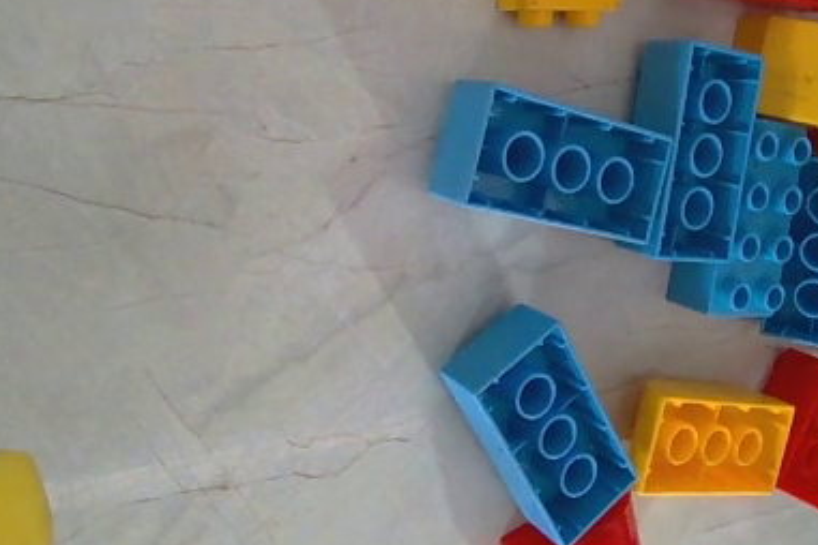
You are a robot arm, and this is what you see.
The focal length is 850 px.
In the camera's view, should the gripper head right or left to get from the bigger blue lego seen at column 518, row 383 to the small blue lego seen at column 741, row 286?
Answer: right
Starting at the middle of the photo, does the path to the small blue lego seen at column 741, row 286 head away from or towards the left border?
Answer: away from
